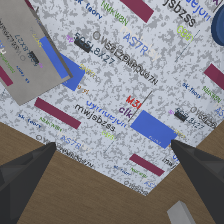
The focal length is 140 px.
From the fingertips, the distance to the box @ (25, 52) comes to 30.9 cm.
